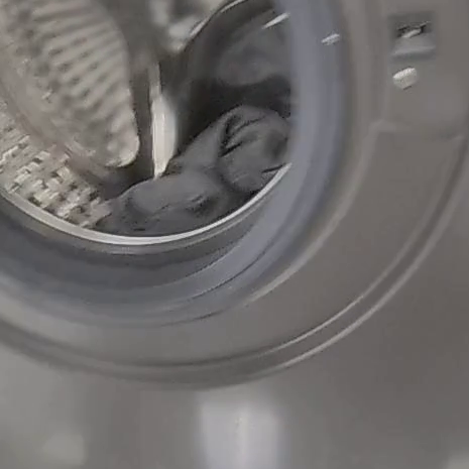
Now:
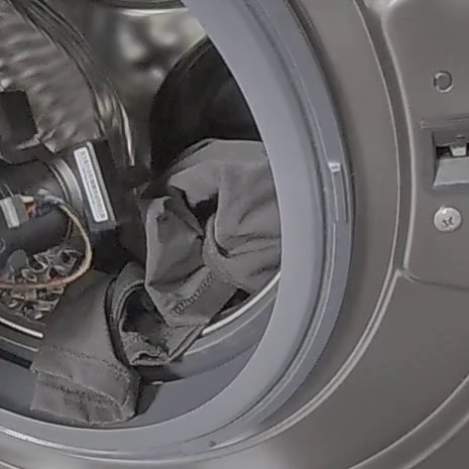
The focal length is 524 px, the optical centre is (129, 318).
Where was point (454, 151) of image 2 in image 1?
[408, 32]
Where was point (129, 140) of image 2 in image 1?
[156, 87]
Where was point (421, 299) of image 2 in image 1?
[392, 141]
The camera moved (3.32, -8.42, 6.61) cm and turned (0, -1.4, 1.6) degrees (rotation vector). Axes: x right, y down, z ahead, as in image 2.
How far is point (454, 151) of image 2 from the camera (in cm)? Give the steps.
Match in image 1: (408, 32)
Lens distortion: too large to triangulate
Estimated depth ≈ 12.9 cm
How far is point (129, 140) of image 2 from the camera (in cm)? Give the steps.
Match in image 1: (156, 87)
Lens distortion: too large to triangulate
Estimated depth ≈ 46.9 cm
